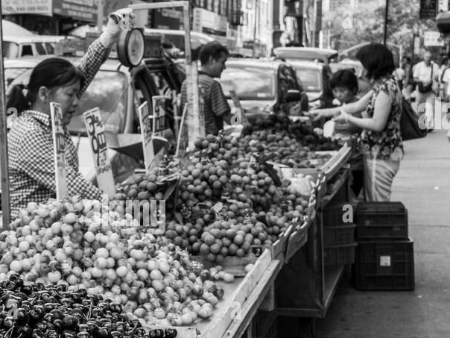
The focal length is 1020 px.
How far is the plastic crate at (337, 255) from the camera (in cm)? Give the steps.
Edges: (324, 258), (354, 253)
Physical size ≈ 24.9 cm
Size in the image = √((354 - 324)² + (258 - 253)²) = 30 px
Depth = focal length × physical size / size in the image = 1020 × 24.9 / 30 = 846.6 cm
